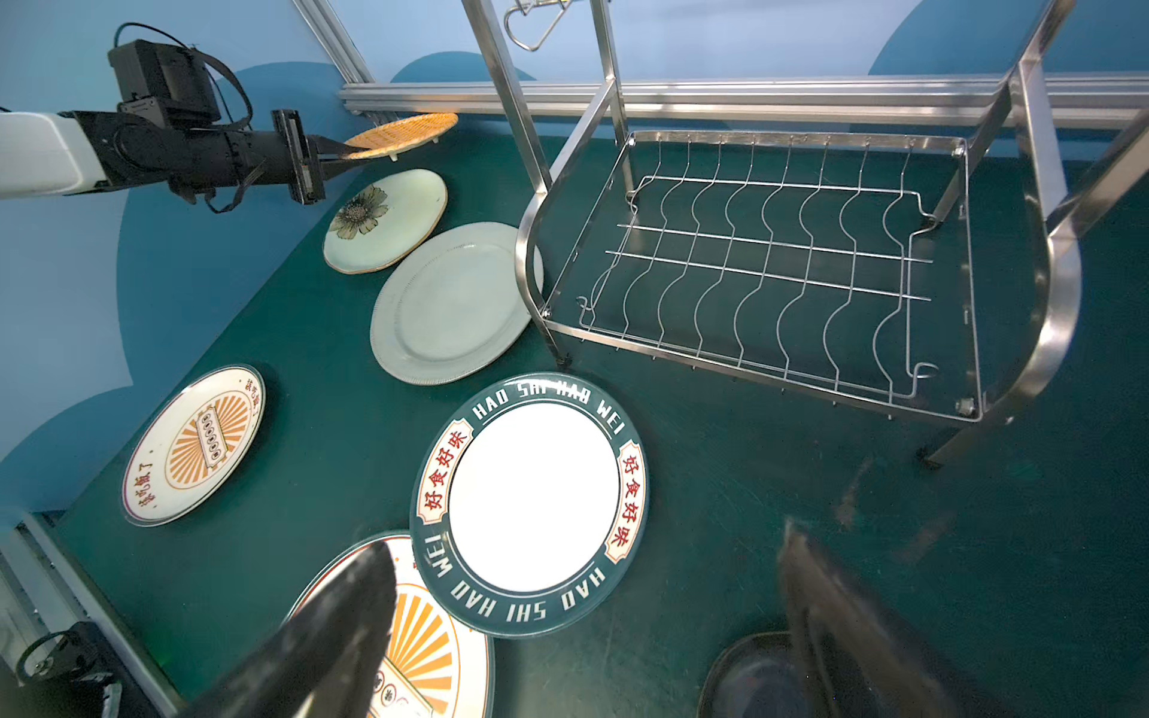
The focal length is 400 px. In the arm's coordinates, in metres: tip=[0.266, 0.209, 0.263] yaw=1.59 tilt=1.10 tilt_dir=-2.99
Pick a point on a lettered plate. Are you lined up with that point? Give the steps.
Lettered plate: at (534, 497)
Where the gripper would land, going straight down: (657, 608)
Error right in the picture ~ -0.095 m
Error up in the picture ~ 0.077 m
Picture right, in the arm's axes = (cos(yaw), sin(yaw)) = (cos(1.59), sin(1.59)) = (-0.019, 1.000)
Picture up, in the arm's axes = (-sin(yaw), cos(yaw)) = (-1.000, -0.019)
Move = error right * picture right + error up * picture up = -0.095 * (-0.019, 1.000) + 0.077 * (-1.000, -0.019) = (-0.075, -0.096) m
New position = tip + move = (0.266, 0.209) + (-0.075, -0.096) = (0.191, 0.113) m
Length of the move = sqrt((-0.075)**2 + (-0.096)**2) = 0.122 m
Lined up (within 0.02 m)? 0.122 >= 0.02, so no
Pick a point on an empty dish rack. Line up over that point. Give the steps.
Empty dish rack: at (777, 261)
Where the gripper would land, going straight down: (657, 608)
Error right in the picture ~ 0.158 m
Error up in the picture ~ 0.280 m
Picture right, in the arm's axes = (cos(yaw), sin(yaw)) = (cos(1.59), sin(1.59)) = (-0.019, 1.000)
Picture up, in the arm's axes = (-sin(yaw), cos(yaw)) = (-1.000, -0.019)
Move = error right * picture right + error up * picture up = 0.158 * (-0.019, 1.000) + 0.280 * (-1.000, -0.019) = (-0.283, 0.153) m
New position = tip + move = (0.266, 0.209) + (-0.283, 0.153) = (-0.017, 0.362) m
Length of the move = sqrt((-0.283)**2 + 0.153**2) = 0.322 m
Lined up before the move (within 0.02 m)? 0.322 >= 0.02, so no
